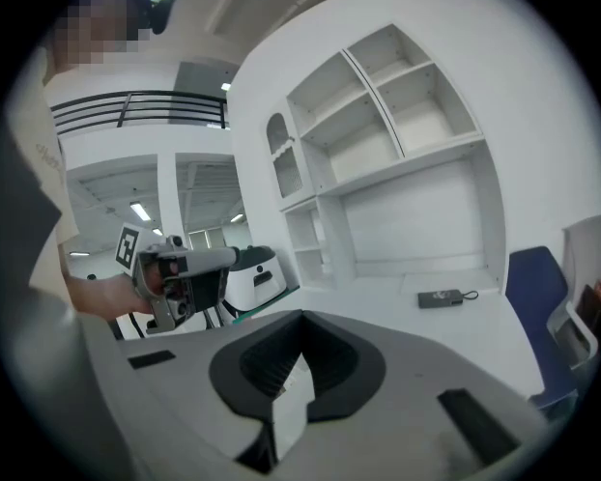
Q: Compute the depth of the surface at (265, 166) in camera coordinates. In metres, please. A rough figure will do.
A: Looks like 1.31 metres.
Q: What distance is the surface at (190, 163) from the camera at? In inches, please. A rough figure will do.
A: I'd estimate 66 inches.
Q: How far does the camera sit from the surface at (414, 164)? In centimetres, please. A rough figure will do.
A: About 44 centimetres.
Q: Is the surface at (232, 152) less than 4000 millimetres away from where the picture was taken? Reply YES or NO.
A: YES.
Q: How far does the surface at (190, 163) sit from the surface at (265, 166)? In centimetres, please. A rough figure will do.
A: About 138 centimetres apart.
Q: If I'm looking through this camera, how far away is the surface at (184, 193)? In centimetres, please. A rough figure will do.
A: The surface at (184, 193) sits about 248 centimetres away.
